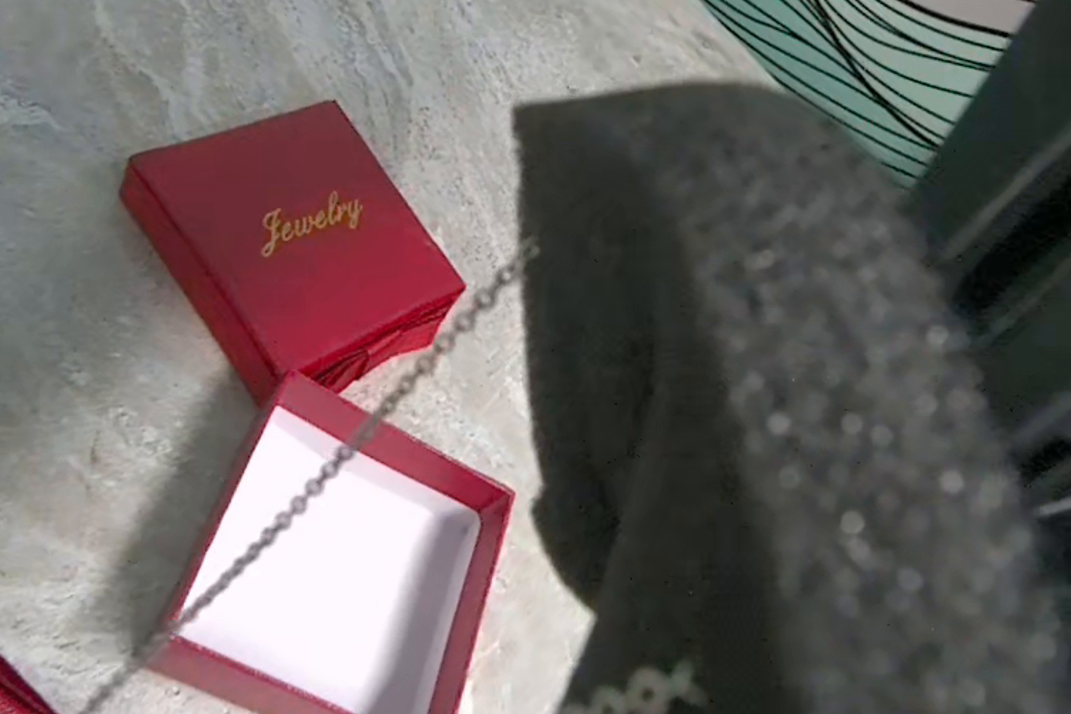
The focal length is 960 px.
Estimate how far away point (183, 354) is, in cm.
30.6
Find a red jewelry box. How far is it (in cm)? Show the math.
Position in the image: (288, 237)
Opposite edges: (219, 133), (376, 366)
Size in the image = √((376 − 219)² + (366 − 133)²) = 281 px
Actual size ≈ 9.2 cm
Distance from the camera = focal length × actual size ÷ size in the image = 960 × 9.2 ÷ 281 = 31.4 cm
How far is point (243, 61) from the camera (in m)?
0.373
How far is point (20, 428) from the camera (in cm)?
26.8
